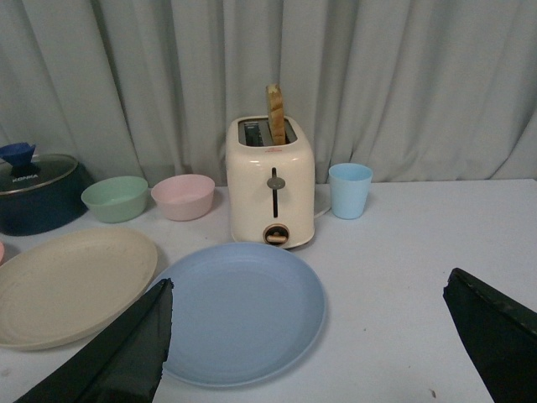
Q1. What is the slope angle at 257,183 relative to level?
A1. 83°.

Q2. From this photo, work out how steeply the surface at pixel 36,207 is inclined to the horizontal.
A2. 85°.

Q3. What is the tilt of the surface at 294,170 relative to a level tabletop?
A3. 75°.

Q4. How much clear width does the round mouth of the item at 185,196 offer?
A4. 103 mm.

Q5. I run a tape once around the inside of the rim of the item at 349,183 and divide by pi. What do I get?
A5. 71 mm.

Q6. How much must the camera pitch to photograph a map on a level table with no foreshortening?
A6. 60°.

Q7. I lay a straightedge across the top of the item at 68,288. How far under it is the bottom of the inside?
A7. 22 mm.

